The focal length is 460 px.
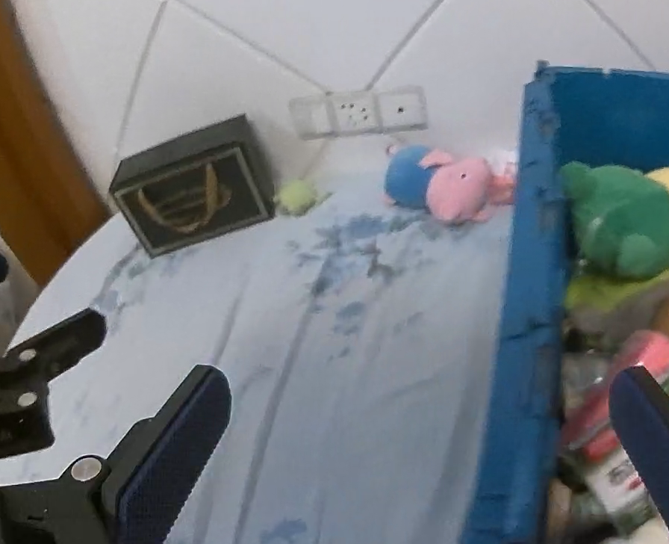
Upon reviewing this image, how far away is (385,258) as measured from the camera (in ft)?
2.383

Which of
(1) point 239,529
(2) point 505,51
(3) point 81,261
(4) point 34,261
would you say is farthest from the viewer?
(4) point 34,261

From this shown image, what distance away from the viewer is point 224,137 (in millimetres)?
780

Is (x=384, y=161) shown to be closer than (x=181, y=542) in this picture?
No

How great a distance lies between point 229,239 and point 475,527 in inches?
29.94

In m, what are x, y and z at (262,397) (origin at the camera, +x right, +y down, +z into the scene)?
(-0.102, 0.170, 0.612)

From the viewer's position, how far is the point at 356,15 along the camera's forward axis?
0.675 m

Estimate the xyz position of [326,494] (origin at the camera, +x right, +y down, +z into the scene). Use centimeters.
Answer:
(-1.8, 25.8, 49.5)

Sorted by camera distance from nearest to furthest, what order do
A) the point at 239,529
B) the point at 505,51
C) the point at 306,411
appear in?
the point at 239,529
the point at 306,411
the point at 505,51

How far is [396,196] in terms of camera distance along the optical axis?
2.549ft

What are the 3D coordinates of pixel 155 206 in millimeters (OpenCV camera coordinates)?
(-338, -114, 813)

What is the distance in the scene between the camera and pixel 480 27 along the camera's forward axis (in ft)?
2.090

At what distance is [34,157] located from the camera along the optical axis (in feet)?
3.027

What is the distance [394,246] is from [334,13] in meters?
0.403

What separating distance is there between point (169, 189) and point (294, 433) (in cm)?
48.3

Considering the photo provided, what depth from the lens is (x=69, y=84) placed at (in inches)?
35.30

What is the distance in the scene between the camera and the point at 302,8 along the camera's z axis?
0.685m

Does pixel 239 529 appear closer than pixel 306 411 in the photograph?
Yes

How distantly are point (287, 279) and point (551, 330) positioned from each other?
1.845 feet

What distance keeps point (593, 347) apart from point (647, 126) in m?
0.278

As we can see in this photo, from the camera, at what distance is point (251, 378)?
639 mm

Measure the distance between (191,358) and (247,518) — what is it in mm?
275

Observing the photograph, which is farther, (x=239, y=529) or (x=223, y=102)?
(x=223, y=102)
